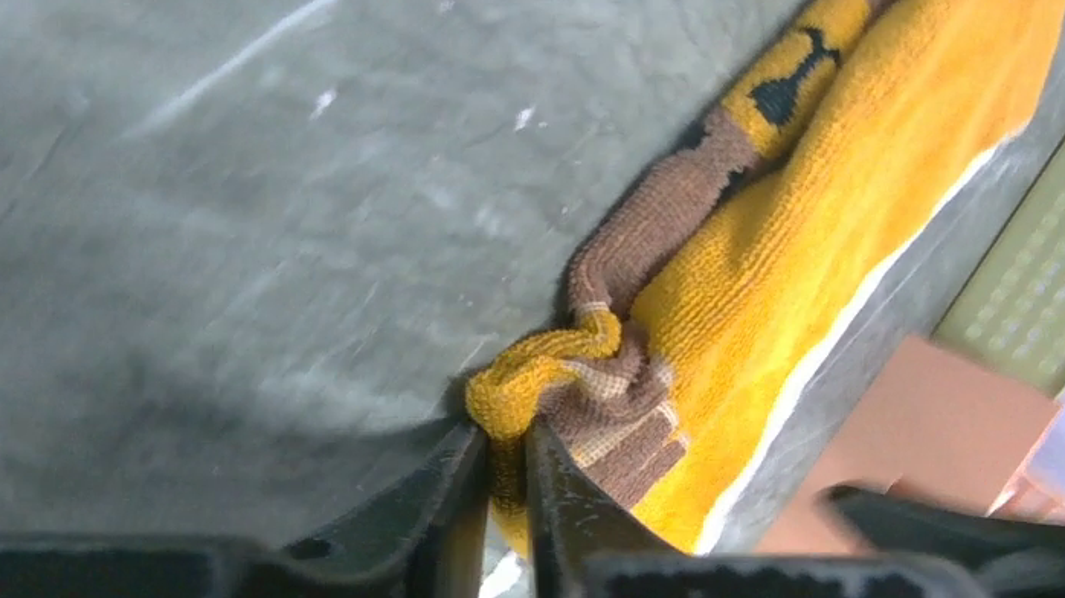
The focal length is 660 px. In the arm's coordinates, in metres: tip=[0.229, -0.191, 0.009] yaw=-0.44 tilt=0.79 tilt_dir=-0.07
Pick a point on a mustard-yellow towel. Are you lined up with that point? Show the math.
Mustard-yellow towel: pixel (655, 382)
Spot straight below the gripper: (488, 414)
Offset right in the image ≈ 0.028 m
Offset up in the image ≈ 0.009 m
Image right, in the arm's axes = (cos(yaw), sin(yaw)) = (cos(-0.44), sin(-0.44)) = (0.905, -0.426)
Image up, in the arm's axes = (-sin(yaw), cos(yaw)) = (0.426, 0.905)
Move = offset right · image right + offset up · image up = 0.028 · (0.905, -0.426) + 0.009 · (0.426, 0.905) = (0.029, -0.004) m
Goal = tip + move = (0.229, -0.191) + (0.029, -0.004) = (0.258, -0.195) m
Distance to move = √(0.029² + (-0.004)²) = 0.029 m
Lined up (within 0.02 m)? 0.029 ≥ 0.02, so no
